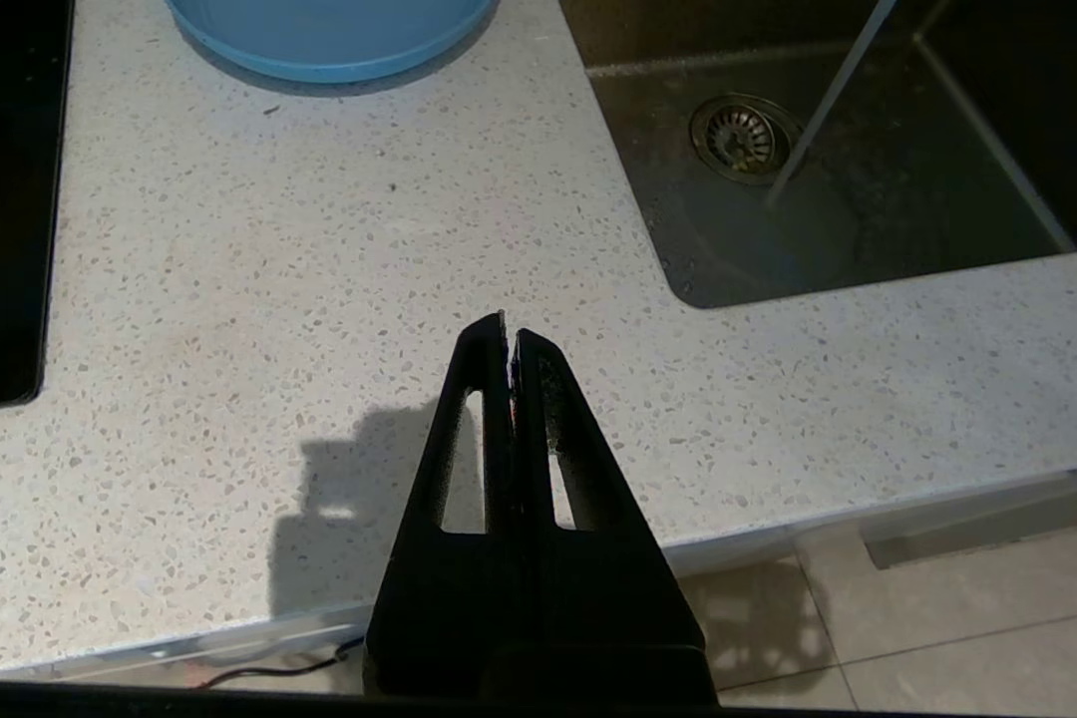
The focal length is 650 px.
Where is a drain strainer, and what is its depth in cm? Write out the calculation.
Location: (746, 131)
Edges: (695, 113), (787, 158)
Span in the image = sqrt((787 - 695)^2 + (158 - 113)^2) = 102 px
True span: about 9.6 cm
Depth = focal length * true span / span in the image = 650 * 9.6 / 102 = 61.2 cm
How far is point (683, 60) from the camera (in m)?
0.651
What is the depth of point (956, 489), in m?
0.267
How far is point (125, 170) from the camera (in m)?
0.313
